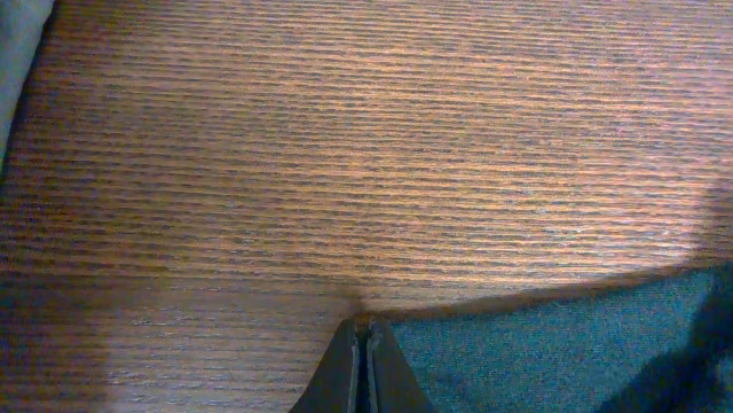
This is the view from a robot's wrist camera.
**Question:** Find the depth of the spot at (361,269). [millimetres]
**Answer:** Approx. 103 mm.

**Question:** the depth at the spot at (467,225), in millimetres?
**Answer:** Approx. 104 mm.

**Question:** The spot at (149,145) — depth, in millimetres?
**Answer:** Approx. 105 mm.

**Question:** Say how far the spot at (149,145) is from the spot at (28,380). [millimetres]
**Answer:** Approx. 70 mm.

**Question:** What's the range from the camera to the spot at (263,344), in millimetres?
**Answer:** Approx. 101 mm.

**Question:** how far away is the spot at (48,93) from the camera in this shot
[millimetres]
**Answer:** Approx. 106 mm.

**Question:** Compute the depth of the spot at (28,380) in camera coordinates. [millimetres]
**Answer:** Approx. 99 mm.

